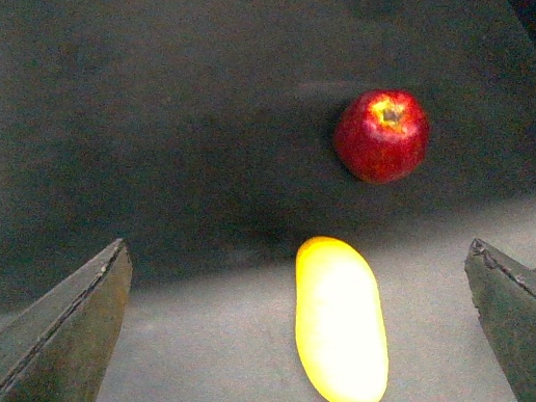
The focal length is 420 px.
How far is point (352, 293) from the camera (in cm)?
28.3
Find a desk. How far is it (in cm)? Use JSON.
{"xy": [182, 59], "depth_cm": 43.7}
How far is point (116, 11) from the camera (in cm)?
47.8
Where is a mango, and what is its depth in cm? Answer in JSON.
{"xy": [341, 319], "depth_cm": 27.5}
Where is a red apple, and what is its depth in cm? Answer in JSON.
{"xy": [382, 134], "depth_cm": 30.5}
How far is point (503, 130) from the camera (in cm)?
36.4
